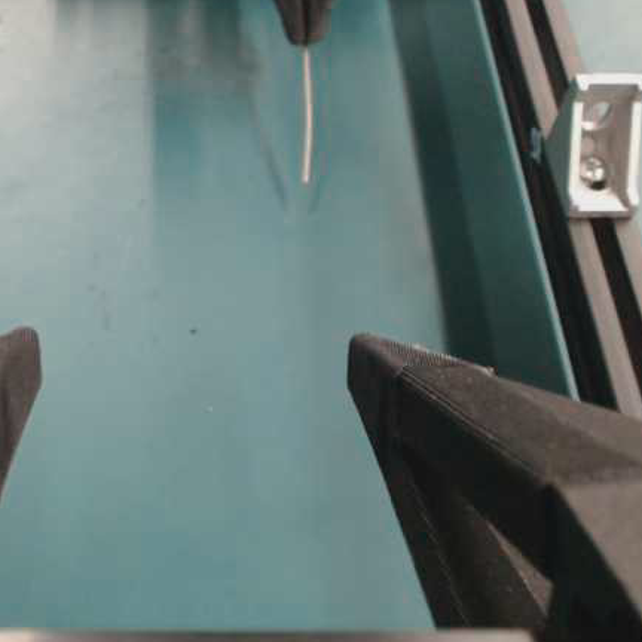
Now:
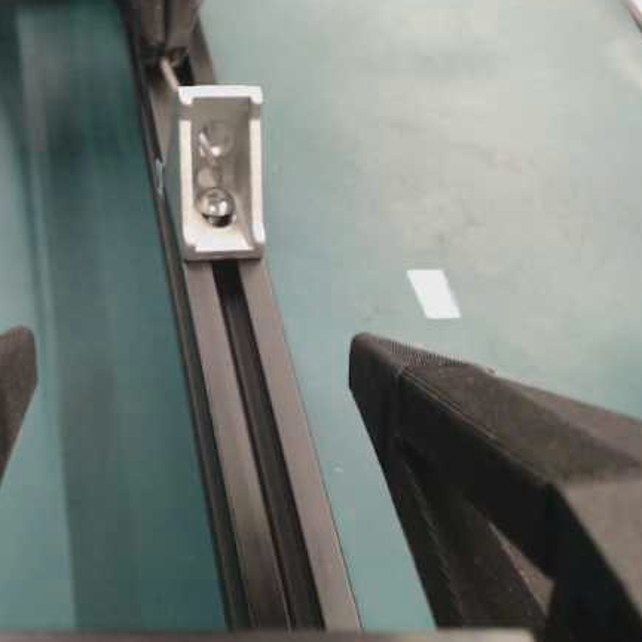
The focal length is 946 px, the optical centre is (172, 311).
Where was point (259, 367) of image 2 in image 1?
[635, 308]
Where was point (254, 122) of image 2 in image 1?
[637, 104]
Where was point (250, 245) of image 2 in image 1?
[624, 207]
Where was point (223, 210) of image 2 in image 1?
[599, 175]
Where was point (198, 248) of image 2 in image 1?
[580, 208]
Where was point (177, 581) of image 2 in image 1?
hidden
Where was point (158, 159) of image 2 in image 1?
[534, 127]
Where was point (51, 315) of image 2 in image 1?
[429, 253]
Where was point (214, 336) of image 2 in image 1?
[596, 281]
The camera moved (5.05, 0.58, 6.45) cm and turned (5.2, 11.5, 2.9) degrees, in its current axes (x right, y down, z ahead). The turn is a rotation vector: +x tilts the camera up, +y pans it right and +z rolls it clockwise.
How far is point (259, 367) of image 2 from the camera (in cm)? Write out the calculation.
Same point in image 1: (635, 308)
Lens distortion: small
Corrected for the turn = (635, 308) rotated by (-5.2, -11.5, -2.9) degrees = (420, 374)
Parallax in x = 420 - 259 = 161 px
Pixels from centre = 420 - 172 = 248 px
Depth = (focal length × move right - pixels from centre × move ahead) / parallax = (946 × 5.05 - 248 × 6.45) / 161 = (4777.3 - 1599.6) / 161 = 3177.7 / 161 = 19.7 cm
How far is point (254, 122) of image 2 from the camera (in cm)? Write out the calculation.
Same point in image 1: (637, 104)
Lens distortion: small
Corrected for the turn = (637, 104) rotated by (-5.2, -11.5, -2.9) degrees = (407, 187)
Parallax in x = 407 - 254 = 153 px
Pixels from centre = 407 - 172 = 235 px
Depth = (focal length × move right - pixels from centre × move ahead) / parallax = (946 × 5.05 - 235 × 6.45) / 153 = (4777.3 - 1515.75) / 153 = 3261.55 / 153 = 21.3 cm
